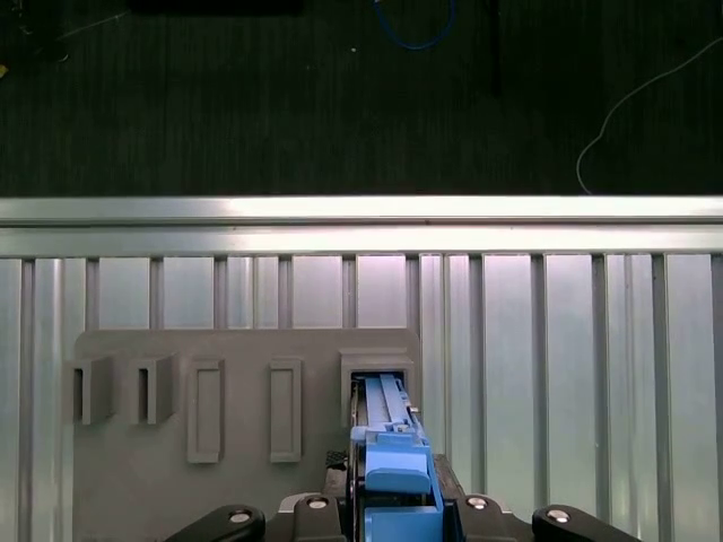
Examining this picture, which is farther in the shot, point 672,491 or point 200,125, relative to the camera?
point 200,125

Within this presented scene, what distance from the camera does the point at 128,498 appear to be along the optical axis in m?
0.263

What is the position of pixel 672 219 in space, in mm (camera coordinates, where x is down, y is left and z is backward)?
(-37, -201, -285)

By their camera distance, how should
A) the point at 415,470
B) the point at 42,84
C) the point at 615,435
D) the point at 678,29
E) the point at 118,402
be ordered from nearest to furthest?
the point at 415,470 < the point at 118,402 < the point at 615,435 < the point at 42,84 < the point at 678,29

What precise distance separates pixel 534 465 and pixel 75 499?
0.919ft

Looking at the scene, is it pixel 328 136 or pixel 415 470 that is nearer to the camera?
pixel 415 470

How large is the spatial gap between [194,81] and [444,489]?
47.49 inches

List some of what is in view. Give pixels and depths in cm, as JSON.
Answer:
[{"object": "disk", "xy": [390, 446], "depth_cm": 13.1}]

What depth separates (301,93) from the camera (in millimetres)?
1114

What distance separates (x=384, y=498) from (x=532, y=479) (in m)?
0.202

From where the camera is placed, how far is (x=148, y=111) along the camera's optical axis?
1095 millimetres

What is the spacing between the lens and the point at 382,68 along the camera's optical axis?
1125 millimetres

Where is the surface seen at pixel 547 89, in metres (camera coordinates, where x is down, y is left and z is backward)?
(-0.482, -0.478, -1.143)

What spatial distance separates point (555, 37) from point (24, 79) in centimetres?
134.0

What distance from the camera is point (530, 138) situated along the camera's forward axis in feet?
3.722

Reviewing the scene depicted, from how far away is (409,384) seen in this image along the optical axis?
0.233 metres

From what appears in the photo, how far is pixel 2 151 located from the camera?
107.9cm

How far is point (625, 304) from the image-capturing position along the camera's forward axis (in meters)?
0.285
